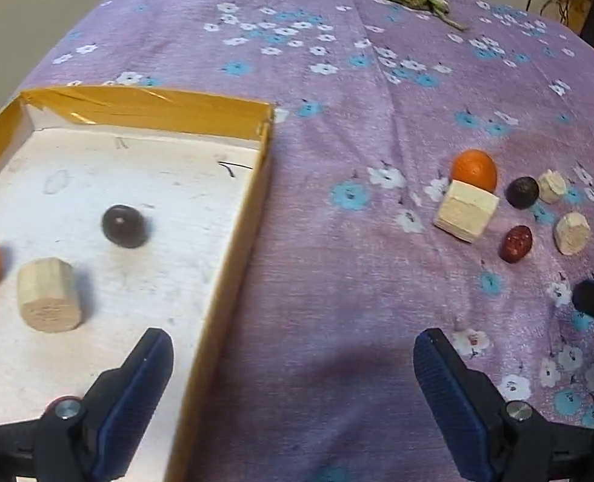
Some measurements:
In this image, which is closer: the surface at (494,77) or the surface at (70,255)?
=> surface at (70,255)
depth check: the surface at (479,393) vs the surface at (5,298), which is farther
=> surface at (5,298)
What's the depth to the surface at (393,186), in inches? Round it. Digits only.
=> 9
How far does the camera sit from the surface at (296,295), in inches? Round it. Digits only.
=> 8
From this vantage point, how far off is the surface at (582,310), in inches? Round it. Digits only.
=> 6
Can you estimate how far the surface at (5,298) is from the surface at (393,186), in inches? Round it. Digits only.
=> 10
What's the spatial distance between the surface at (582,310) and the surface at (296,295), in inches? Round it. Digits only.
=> 6
